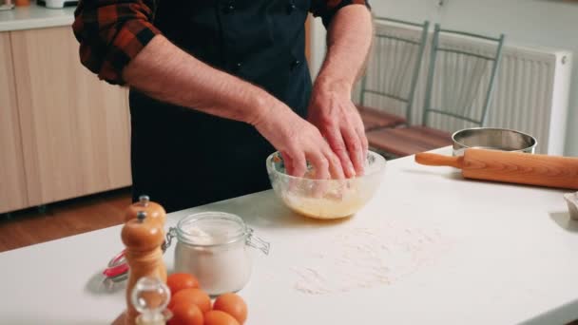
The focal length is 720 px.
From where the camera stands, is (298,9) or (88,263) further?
(298,9)

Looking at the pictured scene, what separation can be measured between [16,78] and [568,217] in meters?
2.29

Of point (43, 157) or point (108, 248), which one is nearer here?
point (108, 248)

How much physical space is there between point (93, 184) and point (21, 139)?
1.31ft

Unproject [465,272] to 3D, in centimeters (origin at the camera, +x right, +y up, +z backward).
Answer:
(27, -17, -110)

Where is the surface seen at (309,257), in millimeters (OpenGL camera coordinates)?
(32, -148, -1137)

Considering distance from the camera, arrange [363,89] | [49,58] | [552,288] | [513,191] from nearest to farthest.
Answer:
[552,288] < [513,191] < [49,58] < [363,89]

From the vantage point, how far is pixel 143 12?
4.00 ft

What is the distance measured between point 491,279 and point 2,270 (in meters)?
0.73

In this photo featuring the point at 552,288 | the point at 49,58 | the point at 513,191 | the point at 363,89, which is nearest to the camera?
the point at 552,288

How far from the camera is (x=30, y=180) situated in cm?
306

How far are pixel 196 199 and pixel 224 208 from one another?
7.5 inches

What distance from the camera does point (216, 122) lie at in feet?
4.71

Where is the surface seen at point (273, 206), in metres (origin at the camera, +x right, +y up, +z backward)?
(-0.03, -0.08, -1.34)

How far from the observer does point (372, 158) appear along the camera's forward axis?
1.41 meters

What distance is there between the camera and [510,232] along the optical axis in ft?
4.10

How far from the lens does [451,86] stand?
3.29m

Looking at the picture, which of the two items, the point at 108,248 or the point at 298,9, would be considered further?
the point at 298,9

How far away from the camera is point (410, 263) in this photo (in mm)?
1120

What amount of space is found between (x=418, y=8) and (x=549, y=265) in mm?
2570

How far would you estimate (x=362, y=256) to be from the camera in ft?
3.73

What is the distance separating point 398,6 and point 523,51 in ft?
2.72

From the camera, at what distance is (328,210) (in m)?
1.24
